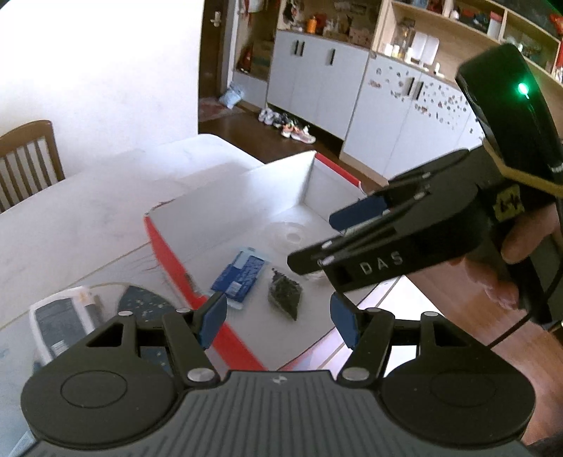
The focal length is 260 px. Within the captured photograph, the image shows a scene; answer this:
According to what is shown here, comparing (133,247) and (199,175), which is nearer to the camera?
(133,247)

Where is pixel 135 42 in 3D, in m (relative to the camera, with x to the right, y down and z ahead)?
(-0.593, -0.777, 0.735)

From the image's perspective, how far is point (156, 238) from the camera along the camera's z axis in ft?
0.812

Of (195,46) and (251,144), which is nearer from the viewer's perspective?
(195,46)

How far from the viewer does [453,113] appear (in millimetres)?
1269

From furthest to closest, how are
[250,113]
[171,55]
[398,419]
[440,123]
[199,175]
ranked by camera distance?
[250,113]
[440,123]
[171,55]
[199,175]
[398,419]

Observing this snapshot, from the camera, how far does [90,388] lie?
0.140 feet

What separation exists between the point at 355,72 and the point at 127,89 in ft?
5.110

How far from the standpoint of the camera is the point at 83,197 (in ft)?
1.294

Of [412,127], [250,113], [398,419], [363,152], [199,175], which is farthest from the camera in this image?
[250,113]

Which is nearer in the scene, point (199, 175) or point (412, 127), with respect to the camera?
point (199, 175)

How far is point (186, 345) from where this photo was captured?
0.072 meters

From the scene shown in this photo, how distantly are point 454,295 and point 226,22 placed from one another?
3.239 metres

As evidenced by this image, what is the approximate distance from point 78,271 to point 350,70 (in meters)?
2.043

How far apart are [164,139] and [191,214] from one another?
1.093m

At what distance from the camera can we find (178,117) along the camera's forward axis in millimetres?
1153

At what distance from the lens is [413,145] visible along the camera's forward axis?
1.590 metres

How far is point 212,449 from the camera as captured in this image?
35mm

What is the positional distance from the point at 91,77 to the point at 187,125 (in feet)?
1.929

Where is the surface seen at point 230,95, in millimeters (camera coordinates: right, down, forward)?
(-552, -1519, 2604)

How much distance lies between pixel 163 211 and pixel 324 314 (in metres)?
0.231

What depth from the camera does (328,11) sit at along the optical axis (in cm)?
172.9

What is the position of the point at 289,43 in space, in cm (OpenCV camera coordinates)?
(7.9, -169.0, 189.8)
